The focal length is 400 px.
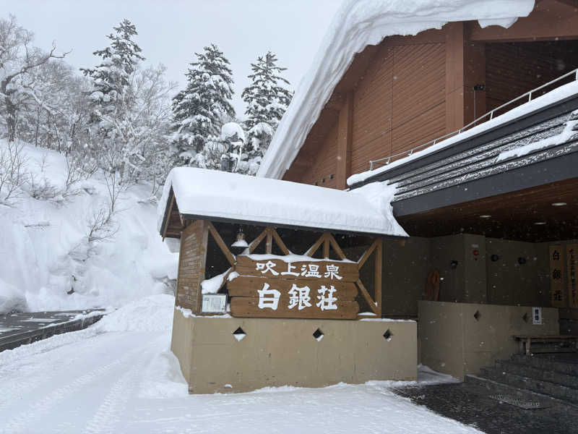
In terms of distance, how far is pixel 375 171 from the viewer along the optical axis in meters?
9.02

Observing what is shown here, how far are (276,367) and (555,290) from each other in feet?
24.4

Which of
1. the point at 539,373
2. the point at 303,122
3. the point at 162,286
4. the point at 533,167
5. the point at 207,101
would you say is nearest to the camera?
the point at 533,167

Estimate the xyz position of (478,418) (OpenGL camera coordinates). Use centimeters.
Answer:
(258, -274, -543)

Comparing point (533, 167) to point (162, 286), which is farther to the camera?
point (162, 286)

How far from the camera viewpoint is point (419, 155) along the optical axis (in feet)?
24.5

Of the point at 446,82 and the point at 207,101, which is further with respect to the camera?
the point at 207,101

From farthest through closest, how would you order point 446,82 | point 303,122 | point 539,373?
point 303,122, point 446,82, point 539,373

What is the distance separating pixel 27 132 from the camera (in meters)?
30.1

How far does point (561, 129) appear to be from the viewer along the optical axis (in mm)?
5004

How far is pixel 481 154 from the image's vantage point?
618 centimetres

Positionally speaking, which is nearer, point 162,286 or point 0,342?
point 0,342

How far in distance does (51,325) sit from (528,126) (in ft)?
39.9

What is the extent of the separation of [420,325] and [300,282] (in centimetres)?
380

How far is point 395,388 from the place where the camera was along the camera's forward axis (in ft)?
23.1

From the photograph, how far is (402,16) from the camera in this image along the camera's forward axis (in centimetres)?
873

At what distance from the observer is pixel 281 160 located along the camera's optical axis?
1487 centimetres

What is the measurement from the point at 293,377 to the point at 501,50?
27.1 ft

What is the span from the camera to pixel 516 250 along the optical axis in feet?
32.8

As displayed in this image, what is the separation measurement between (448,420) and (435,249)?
5454 mm

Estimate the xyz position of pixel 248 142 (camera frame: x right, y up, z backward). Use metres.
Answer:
(-2.62, 4.85, -26.09)

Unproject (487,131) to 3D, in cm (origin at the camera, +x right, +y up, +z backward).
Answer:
(303, 131, -610)

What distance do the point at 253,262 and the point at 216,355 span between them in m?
1.60
